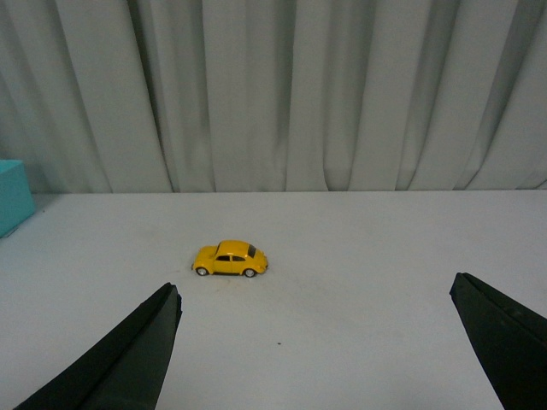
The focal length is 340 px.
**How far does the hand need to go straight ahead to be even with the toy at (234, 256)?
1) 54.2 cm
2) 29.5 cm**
2) 29.5 cm

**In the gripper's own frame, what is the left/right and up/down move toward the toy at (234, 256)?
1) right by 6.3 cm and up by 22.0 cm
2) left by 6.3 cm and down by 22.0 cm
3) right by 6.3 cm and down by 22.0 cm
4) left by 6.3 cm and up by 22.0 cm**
2) left by 6.3 cm and down by 22.0 cm

